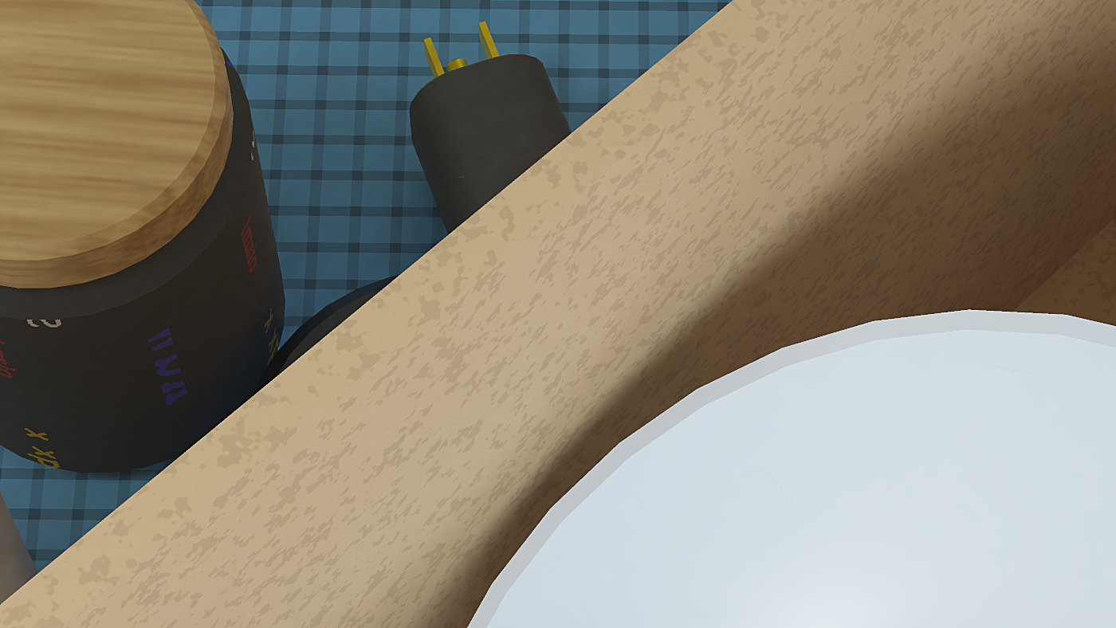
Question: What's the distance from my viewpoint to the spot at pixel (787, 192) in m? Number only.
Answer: 0.410

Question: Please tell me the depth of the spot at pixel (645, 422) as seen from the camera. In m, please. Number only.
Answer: 0.438

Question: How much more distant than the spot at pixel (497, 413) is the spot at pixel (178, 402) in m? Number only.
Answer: 0.162

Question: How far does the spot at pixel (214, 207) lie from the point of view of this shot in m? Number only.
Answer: 0.505

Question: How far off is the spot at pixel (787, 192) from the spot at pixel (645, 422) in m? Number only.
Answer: 0.050

